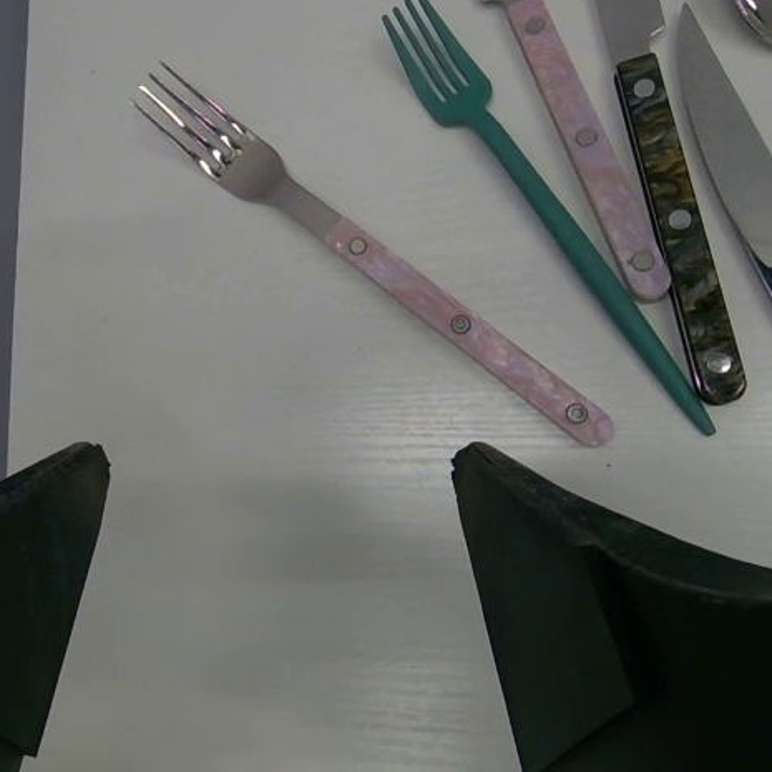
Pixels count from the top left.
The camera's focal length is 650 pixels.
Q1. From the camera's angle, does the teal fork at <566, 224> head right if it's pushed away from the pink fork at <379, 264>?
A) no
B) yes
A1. B) yes

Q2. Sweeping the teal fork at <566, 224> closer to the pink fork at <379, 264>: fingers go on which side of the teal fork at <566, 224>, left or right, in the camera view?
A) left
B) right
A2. B) right

